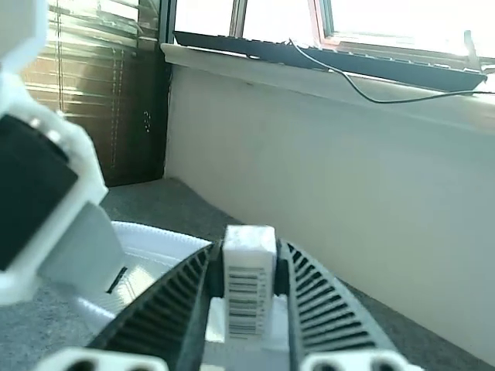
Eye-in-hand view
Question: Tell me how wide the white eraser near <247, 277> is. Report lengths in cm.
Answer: 1.7

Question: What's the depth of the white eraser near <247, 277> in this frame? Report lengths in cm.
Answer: 11.9

